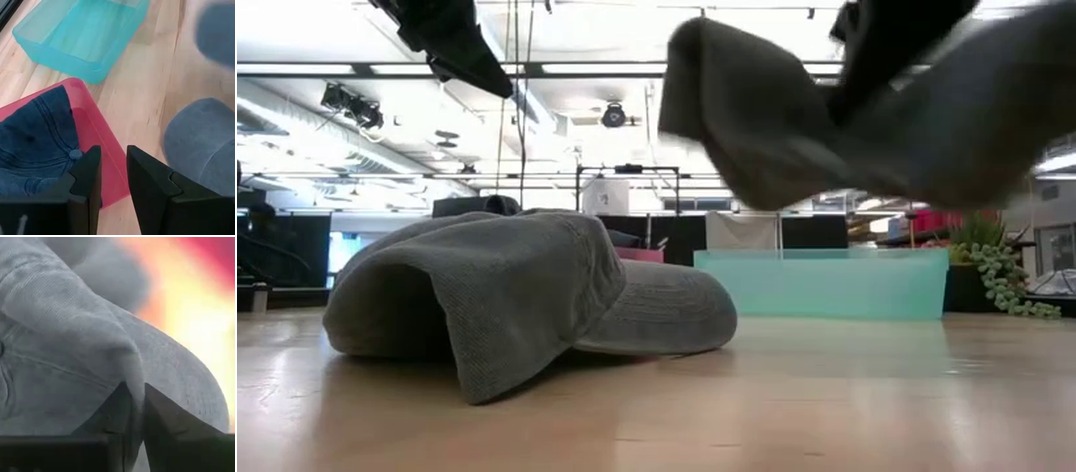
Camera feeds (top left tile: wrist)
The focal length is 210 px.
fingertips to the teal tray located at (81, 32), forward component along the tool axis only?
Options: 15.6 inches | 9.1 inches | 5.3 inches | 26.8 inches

15.6 inches

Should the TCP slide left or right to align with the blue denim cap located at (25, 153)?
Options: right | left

left

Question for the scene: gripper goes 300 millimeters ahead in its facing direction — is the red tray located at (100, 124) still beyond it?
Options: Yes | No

No

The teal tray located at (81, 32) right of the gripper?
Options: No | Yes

No

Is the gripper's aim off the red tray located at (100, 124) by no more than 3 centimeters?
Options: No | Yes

No

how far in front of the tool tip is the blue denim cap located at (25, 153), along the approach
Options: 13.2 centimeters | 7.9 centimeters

13.2 centimeters

